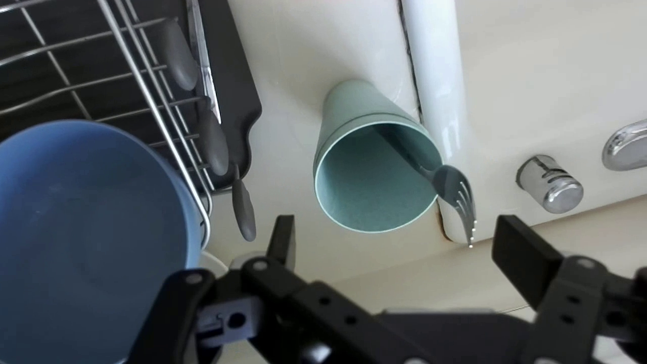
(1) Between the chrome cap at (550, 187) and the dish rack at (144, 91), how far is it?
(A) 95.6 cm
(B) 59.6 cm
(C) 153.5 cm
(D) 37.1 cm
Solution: D
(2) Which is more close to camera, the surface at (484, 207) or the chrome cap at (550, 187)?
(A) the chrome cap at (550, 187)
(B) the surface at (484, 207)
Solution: A
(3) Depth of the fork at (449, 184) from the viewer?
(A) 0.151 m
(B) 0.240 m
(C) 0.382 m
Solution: B
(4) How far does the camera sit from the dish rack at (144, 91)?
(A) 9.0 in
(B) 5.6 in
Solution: A
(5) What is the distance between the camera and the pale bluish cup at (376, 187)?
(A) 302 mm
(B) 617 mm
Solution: A
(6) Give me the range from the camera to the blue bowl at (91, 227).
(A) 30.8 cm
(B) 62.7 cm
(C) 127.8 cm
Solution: A
